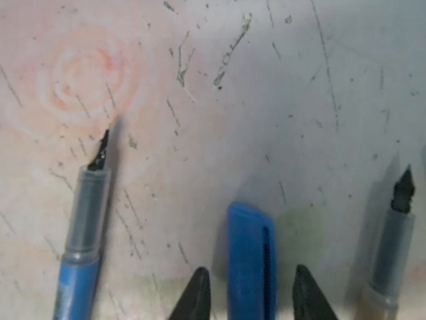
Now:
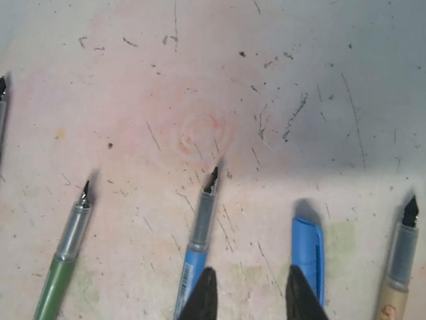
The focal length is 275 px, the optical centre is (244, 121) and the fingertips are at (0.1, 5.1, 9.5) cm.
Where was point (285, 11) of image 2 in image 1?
out of view
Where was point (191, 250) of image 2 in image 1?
[67, 262]
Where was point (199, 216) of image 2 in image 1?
[79, 209]
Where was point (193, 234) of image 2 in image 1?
[70, 237]
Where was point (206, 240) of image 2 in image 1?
[94, 244]
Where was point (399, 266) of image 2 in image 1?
[387, 271]
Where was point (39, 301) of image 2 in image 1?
out of view
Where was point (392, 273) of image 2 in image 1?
[376, 282]
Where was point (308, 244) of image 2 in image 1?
[253, 243]
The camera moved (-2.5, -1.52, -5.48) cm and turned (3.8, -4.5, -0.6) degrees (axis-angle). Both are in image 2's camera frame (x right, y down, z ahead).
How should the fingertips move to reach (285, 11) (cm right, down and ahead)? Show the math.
Same point in image 1: out of view, so can't triangulate
Depth ≈ 16.1 cm
Right of the camera ≈ 2.4 cm
Down from the camera ≈ -6.0 cm
Offset = (right, down, depth) - fingertips = (2.4, -6.0, 16.1) - (0.1, 5.1, 9.5) = (2.3, -11.1, 6.6) cm
Would the fingertips close on that exact spot? no
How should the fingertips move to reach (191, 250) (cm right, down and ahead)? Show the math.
Same point in image 1: (67, 262)
Lens distortion: small
Without the rotation = (67, 262) rotated by (-3.8, 4.5, 0.6) degrees = (89, 277)
Disparity in x = 89 - 191 = -102 px
Pixels from centre = 89 - 244 = -155 px
Depth = (focal length * move right - pixels from centre * move ahead) / disparity = (275 * (-2.5) - (-155) * (-5.48)) / (-102) = (-687.5 - 849.4) / (-102) = -1536.9 / (-102) = 15.1 cm
Right of the camera ≈ -2.9 cm
Down from the camera ≈ 6.6 cm
Offset = (right, down, depth) - fingertips = (-2.9, 6.6, 15.1) - (0.1, 5.1, 9.5) = (-3.0, 1.5, 5.6) cm
Would the fingertips close on that exact spot? no
